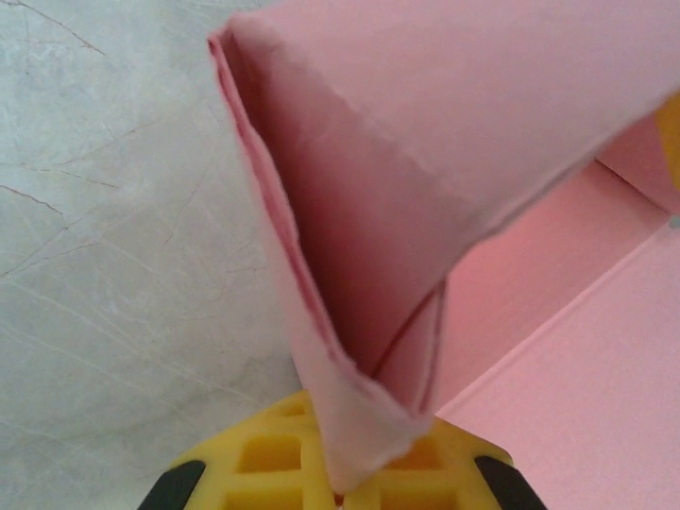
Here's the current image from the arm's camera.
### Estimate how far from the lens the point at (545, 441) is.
5.1 inches

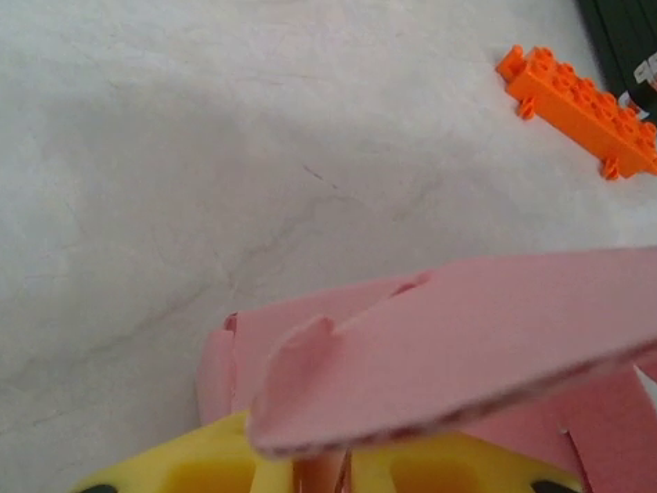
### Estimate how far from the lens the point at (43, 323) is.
6.7 inches

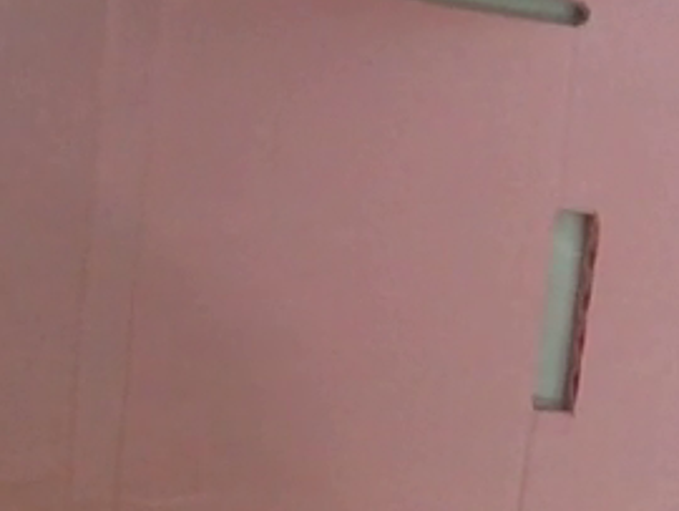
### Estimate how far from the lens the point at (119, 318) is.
3.4 inches

